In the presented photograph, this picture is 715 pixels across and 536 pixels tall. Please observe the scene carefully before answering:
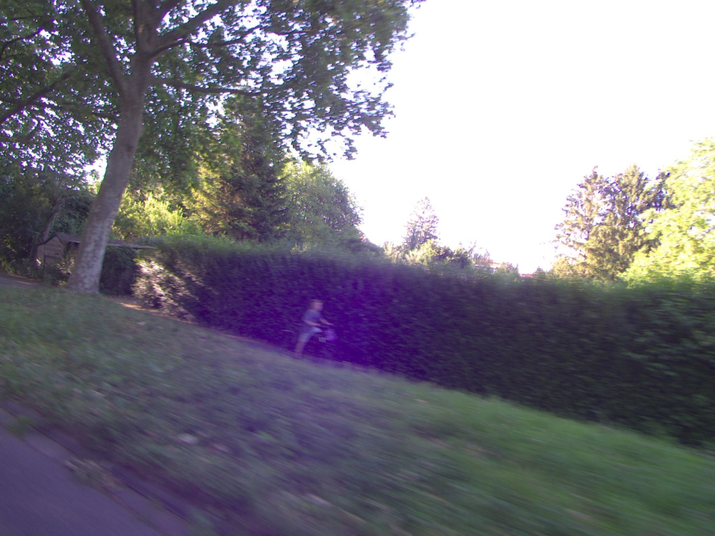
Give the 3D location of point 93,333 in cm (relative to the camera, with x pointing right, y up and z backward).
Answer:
(-401, -97, -676)

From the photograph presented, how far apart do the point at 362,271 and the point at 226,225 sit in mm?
27642

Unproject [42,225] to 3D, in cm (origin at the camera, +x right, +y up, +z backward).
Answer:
(-1748, 225, -2493)

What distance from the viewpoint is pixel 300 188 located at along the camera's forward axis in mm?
67020

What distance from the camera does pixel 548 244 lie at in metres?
56.0

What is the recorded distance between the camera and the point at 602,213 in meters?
54.6

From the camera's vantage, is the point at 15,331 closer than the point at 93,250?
Yes

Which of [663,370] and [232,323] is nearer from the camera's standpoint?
[663,370]

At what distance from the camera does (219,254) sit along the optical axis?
16.3 metres

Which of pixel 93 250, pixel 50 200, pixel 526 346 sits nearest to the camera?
pixel 526 346

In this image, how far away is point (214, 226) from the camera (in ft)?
120

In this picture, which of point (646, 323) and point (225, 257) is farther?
point (225, 257)

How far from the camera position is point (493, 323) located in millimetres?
9801

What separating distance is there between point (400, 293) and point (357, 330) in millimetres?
1512

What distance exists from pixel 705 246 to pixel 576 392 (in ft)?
115

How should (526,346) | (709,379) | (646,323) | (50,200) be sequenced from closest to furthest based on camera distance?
(709,379) < (646,323) < (526,346) < (50,200)

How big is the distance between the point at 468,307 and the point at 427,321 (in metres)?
1.07

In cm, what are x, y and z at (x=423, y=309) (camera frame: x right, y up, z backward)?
(160, -98, -1064)

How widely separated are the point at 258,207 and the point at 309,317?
104ft

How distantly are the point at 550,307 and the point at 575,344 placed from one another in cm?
95

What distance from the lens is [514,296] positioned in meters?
9.79

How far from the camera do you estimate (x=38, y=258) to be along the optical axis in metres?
23.9

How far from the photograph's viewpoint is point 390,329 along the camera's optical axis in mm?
10795
